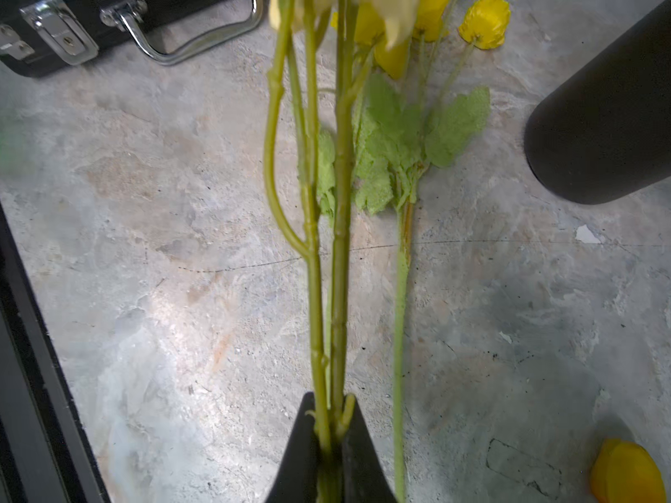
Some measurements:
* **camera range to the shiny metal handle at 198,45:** 24 cm
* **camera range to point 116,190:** 21 cm
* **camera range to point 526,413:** 22 cm
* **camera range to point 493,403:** 21 cm
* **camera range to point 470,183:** 25 cm
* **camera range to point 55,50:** 21 cm
